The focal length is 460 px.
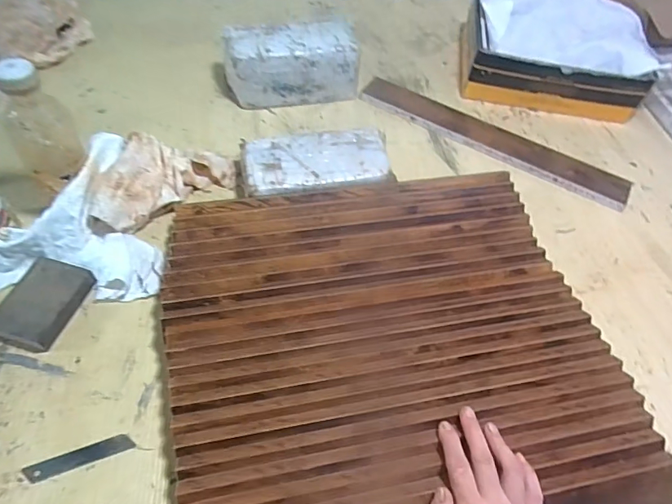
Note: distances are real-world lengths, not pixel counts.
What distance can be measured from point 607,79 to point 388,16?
48.0 cm

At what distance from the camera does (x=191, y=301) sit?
507 millimetres

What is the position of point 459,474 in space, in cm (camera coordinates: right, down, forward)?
(10.8, 19.4, 39.9)

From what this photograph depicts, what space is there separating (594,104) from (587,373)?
551mm

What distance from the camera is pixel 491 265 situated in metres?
0.571

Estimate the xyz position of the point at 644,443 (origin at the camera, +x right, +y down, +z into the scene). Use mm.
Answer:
(305, 189, 452)

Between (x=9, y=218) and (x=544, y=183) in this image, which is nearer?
(x=9, y=218)

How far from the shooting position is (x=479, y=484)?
0.395 metres

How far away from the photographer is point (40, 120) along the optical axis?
508mm

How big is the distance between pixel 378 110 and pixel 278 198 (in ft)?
1.014

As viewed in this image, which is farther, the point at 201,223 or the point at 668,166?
the point at 668,166

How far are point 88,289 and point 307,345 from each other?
0.284m

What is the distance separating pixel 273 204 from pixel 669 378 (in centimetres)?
53.3

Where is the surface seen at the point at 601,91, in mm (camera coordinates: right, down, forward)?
(457, -276, 788)

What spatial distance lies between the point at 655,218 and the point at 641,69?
266 millimetres

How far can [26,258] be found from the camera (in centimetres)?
56.5

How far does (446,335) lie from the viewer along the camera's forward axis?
0.501 meters

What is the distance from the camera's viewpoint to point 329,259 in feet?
1.809

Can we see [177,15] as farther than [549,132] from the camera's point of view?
Yes

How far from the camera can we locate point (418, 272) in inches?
21.61

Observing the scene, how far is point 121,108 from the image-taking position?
30.22 inches

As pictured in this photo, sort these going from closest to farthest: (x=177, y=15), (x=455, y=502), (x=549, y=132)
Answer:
(x=455, y=502) → (x=549, y=132) → (x=177, y=15)

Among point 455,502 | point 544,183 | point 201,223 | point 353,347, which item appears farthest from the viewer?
point 544,183
